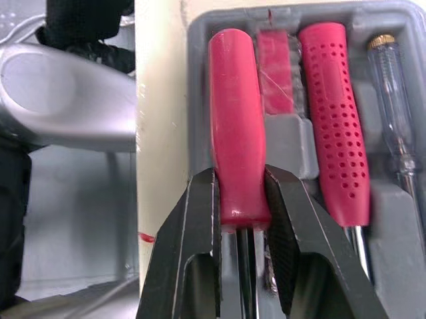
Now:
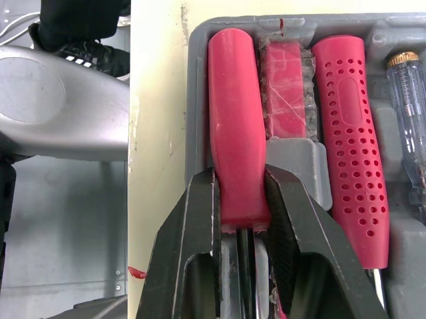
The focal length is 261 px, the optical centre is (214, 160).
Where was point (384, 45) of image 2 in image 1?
[363, 30]
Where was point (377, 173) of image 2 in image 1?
[358, 142]
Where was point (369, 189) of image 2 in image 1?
[350, 157]
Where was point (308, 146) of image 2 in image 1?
[296, 122]
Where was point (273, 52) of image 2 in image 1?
[263, 40]
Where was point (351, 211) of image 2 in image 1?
[334, 176]
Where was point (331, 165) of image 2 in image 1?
[317, 138]
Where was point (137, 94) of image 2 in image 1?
[143, 82]
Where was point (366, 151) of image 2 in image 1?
[347, 124]
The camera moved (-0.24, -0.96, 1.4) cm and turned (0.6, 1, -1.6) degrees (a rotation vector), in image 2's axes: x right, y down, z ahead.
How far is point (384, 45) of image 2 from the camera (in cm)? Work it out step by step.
Match in image 1: (363, 30)
Lens distortion: small
With the camera's turn undone = (363, 30) rotated by (-0.6, -1, 1.6) degrees = (360, 39)
Disparity in x = 360 - 384 = -24 px
Pixels from centre = 360 - 214 = 146 px
Depth = (focal length * move right - pixels from centre * move ahead) / disparity = (261 * (-0.24) - 146 * 1.4) / (-24) = (-62.64 - 204.4) / (-24) = -267.04 / (-24) = 11.1 cm
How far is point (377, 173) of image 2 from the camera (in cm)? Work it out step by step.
Match in image 1: (358, 142)
Lens distortion: small
With the camera's turn undone = (358, 142) rotated by (-0.6, -1, 1.6) degrees = (352, 149)
Disparity in x = 352 - 377 = -25 px
Pixels from centre = 352 - 214 = 138 px
Depth = (focal length * move right - pixels from centre * move ahead) / disparity = (261 * (-0.24) - 138 * 1.4) / (-25) = (-62.64 - 193.2) / (-25) = -255.84 / (-25) = 10.2 cm
